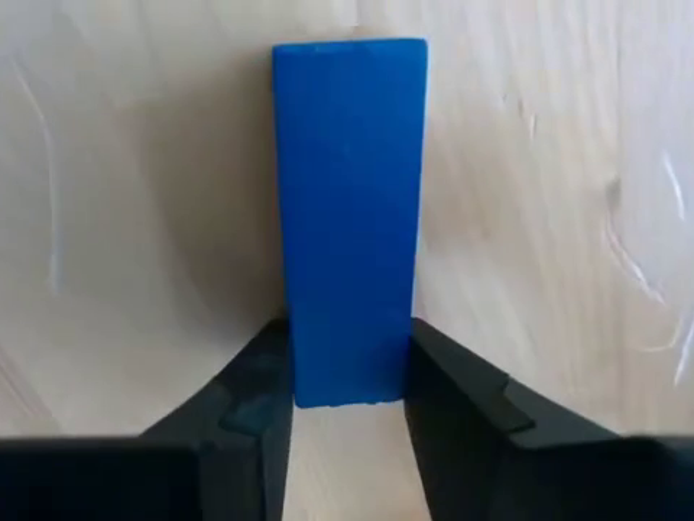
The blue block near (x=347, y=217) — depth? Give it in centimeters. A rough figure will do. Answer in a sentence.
Measured from the camera, the blue block near (x=347, y=217) is 8 centimeters away.
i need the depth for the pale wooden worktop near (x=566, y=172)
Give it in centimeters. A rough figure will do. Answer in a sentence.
The camera is separated from the pale wooden worktop near (x=566, y=172) by 9 centimeters.
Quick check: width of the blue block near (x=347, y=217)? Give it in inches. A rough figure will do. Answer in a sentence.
In reality, the blue block near (x=347, y=217) is 1 inch wide.
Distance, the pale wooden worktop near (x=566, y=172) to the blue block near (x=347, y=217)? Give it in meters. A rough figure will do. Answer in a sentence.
distance from the pale wooden worktop near (x=566, y=172) to the blue block near (x=347, y=217) is roughly 0.04 meters
